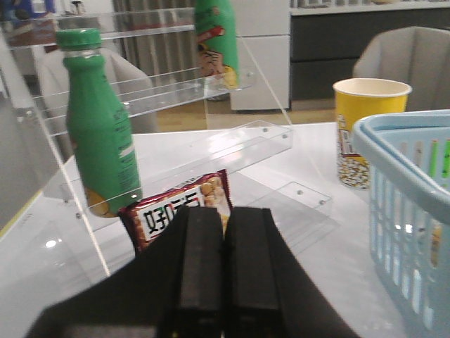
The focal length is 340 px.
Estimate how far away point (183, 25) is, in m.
0.563
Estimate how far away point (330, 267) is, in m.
0.452
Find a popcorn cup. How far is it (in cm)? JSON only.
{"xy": [360, 98], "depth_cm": 54.7}
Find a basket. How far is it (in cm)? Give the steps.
Pixel: (405, 146)
Edges: (401, 113), (401, 313)
Apparent size = 313 - 113 = 200 px
Physical size ≈ 22.4 cm
Distance = focal length · physical size / apparent size = 340 · 22.4 / 200 = 38.1 cm
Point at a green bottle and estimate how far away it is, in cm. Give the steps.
Pixel: (99, 126)
Edges: (74, 29), (119, 208)
Apparent size = √((119 - 74)² + (208 - 29)²) = 185 px
Physical size ≈ 19.0 cm
Distance = focal length · physical size / apparent size = 340 · 19.0 / 185 = 34.9 cm
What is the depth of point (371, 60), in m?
1.625
